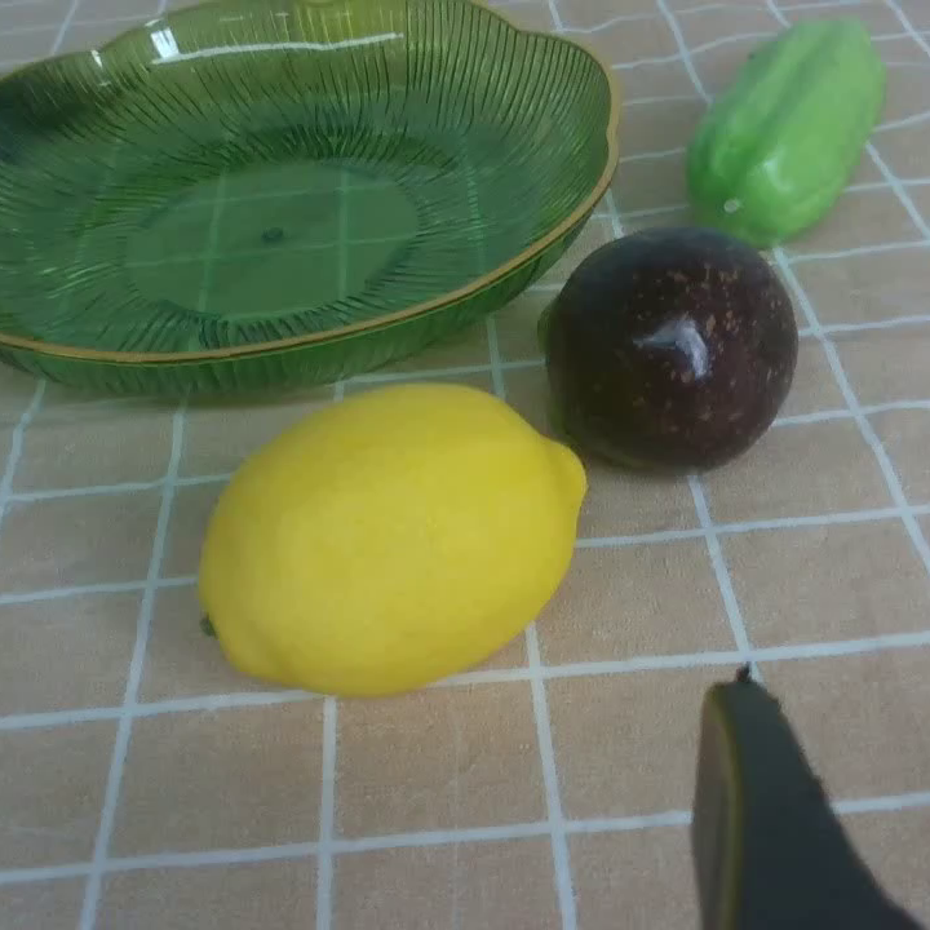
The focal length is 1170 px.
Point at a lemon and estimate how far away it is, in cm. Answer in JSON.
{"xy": [388, 547], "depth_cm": 23.1}
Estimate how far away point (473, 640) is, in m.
0.244
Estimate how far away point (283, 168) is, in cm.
45.3
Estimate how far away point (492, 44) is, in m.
0.437
